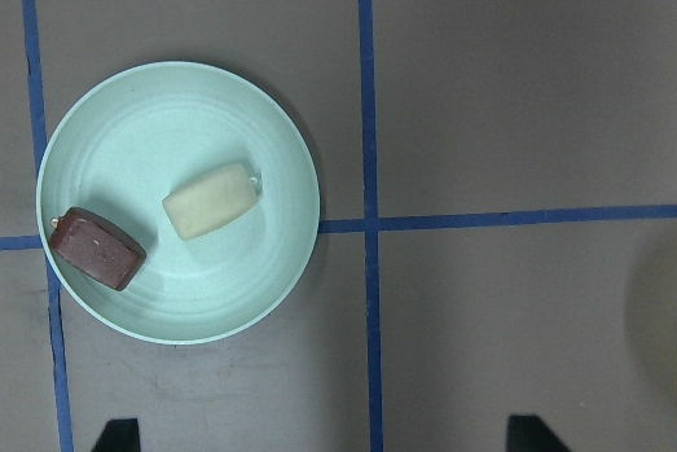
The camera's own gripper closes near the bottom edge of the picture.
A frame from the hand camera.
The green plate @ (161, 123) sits 0.440 m from the camera.
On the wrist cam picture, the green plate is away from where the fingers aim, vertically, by 0.095 m up.
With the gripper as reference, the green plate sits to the left.
